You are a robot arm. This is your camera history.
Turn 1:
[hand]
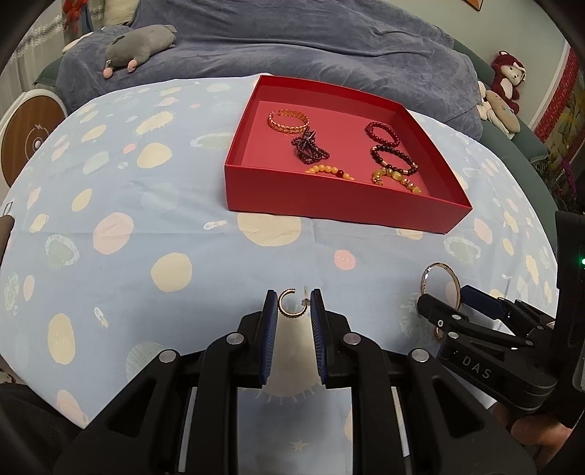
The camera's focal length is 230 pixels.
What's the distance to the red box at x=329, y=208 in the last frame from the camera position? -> Roughly 18.7 cm from the viewpoint.
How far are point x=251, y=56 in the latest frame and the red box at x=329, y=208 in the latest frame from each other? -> Looks like 85.7 cm.
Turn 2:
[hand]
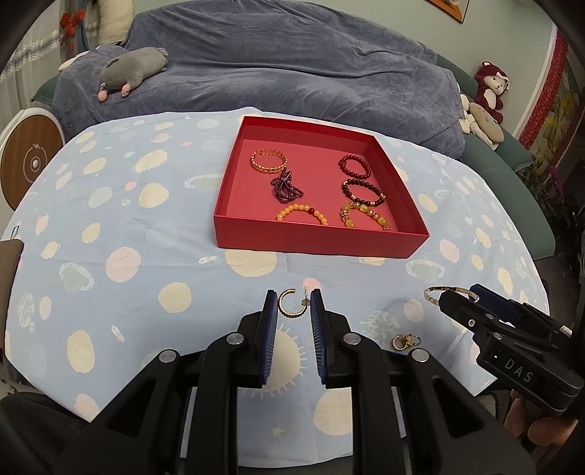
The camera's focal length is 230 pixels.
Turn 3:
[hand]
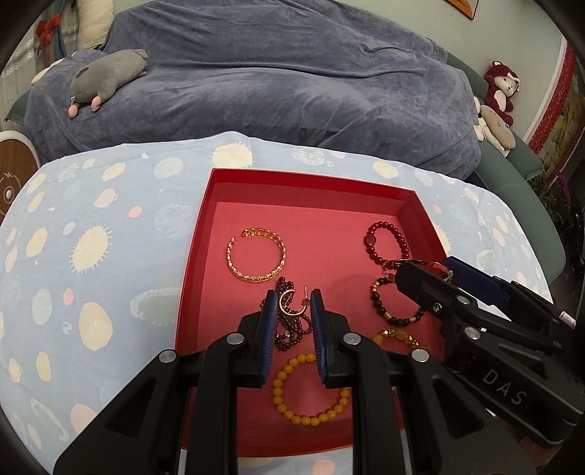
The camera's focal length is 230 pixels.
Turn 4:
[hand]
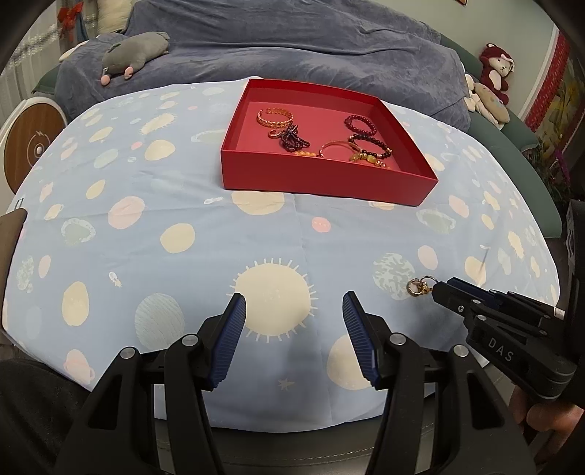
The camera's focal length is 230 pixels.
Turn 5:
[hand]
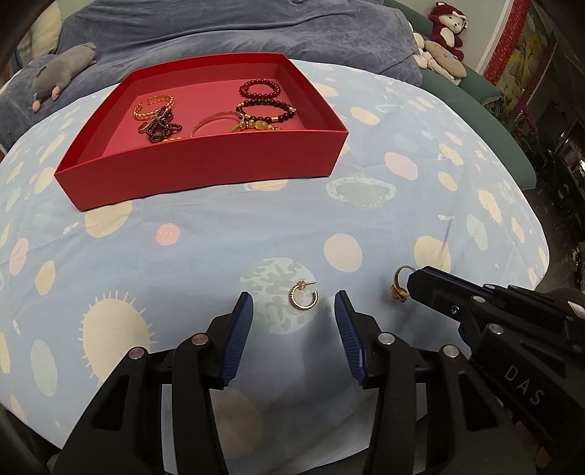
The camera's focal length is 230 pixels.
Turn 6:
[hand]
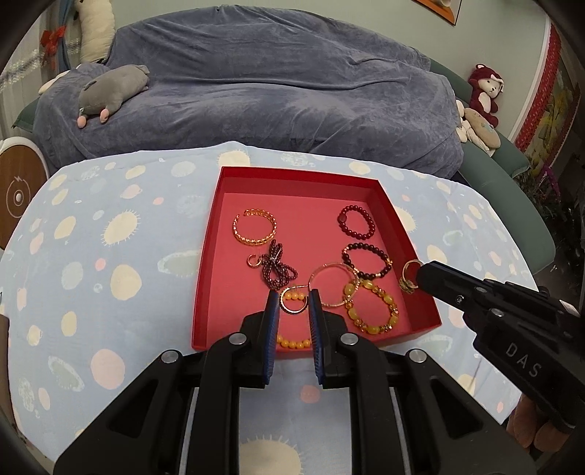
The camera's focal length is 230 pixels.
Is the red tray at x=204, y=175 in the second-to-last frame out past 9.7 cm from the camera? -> Yes.
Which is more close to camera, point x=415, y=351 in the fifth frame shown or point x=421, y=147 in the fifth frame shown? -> Point x=415, y=351 in the fifth frame shown, by the look of it.
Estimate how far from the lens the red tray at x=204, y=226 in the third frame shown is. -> About 19.6 cm from the camera.
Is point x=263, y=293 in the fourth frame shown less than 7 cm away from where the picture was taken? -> No.
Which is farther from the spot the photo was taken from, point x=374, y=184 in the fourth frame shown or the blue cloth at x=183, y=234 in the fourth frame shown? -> Probably point x=374, y=184 in the fourth frame shown.
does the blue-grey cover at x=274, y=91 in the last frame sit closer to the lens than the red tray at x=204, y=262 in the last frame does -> No.
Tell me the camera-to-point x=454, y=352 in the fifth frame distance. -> 6.1 cm from the camera.
